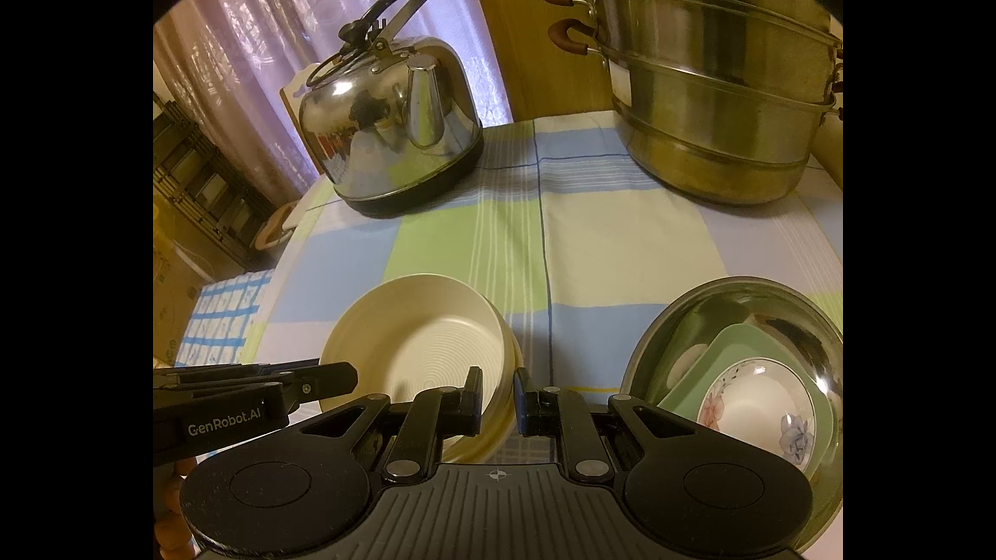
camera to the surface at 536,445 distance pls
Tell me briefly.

Estimated at 20.7 centimeters.

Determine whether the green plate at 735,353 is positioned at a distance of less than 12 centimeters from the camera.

no

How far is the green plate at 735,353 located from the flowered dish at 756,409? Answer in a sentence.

I'd say 4.7 centimeters.

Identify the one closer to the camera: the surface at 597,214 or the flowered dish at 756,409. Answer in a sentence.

That would be the flowered dish at 756,409.

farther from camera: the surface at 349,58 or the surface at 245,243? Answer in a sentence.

I think the surface at 245,243.

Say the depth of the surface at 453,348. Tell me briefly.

Roughly 18.8 centimeters from the viewpoint.

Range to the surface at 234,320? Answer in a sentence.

I'd say 81.0 centimeters.

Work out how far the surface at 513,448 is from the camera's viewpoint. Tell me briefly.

Around 20.9 centimeters.

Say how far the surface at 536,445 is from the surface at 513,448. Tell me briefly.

Close to 1.6 centimeters.

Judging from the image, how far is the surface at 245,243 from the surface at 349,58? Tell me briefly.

Around 189.1 centimeters, point to point.

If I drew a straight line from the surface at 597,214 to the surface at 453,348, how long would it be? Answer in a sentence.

They're about 20.8 centimeters apart.

